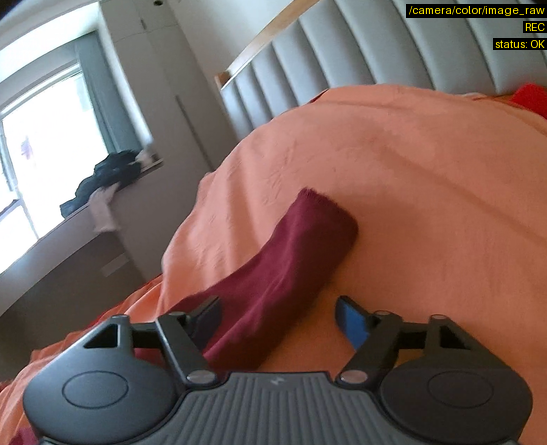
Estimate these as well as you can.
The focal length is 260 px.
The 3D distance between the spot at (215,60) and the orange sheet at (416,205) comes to 171 centimetres.
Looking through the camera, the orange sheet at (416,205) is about 16 centimetres away.
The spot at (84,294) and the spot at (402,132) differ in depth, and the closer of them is the spot at (402,132).
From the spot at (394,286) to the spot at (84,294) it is 227 centimetres.
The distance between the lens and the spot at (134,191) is 145 centimetres.
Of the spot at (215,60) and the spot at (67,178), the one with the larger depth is the spot at (67,178).
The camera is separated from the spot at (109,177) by 132 centimetres.
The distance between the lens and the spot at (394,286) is 14 centimetres.
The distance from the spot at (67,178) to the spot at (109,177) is 102 centimetres.
